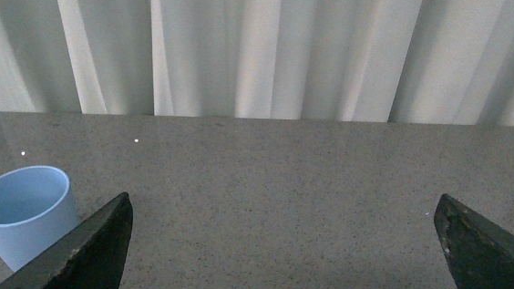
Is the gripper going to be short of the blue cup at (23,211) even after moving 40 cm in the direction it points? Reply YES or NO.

NO

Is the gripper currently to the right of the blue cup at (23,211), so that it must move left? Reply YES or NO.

YES

